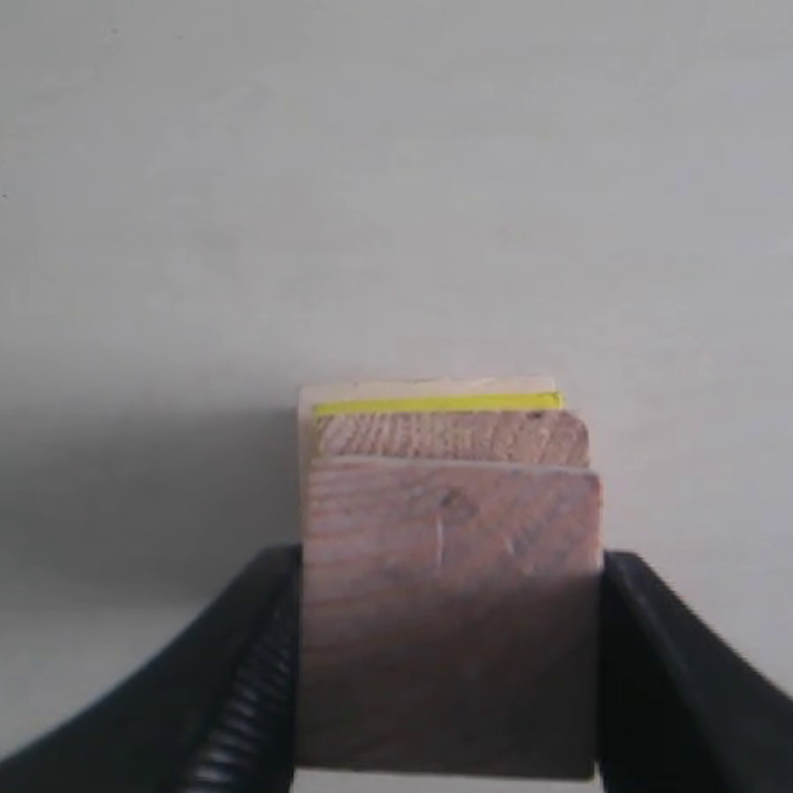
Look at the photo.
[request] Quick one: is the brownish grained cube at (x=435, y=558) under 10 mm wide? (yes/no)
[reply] no
